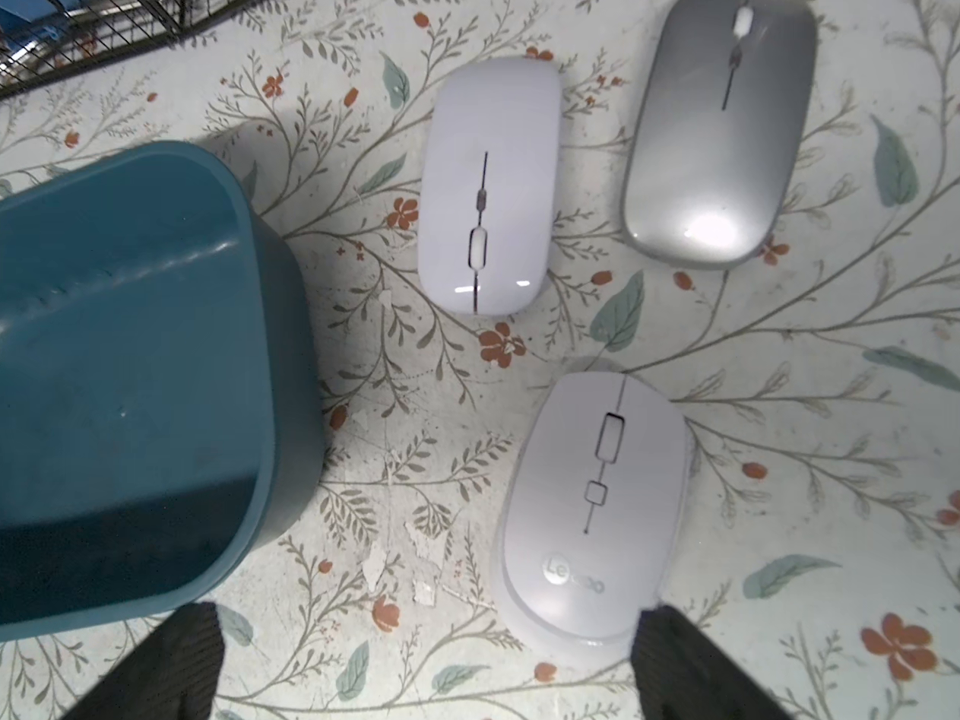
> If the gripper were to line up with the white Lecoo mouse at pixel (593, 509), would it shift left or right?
right
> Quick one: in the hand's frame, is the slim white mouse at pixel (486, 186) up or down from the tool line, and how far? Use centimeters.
4.7 centimeters up
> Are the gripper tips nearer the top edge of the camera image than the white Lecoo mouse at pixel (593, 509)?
no
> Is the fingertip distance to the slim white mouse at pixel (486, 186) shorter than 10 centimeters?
no
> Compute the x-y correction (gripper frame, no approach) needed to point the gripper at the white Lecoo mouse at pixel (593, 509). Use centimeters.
5.4 centimeters to the right and 3.9 centimeters down
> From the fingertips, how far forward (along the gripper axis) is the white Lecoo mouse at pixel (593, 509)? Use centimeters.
7.1 centimeters
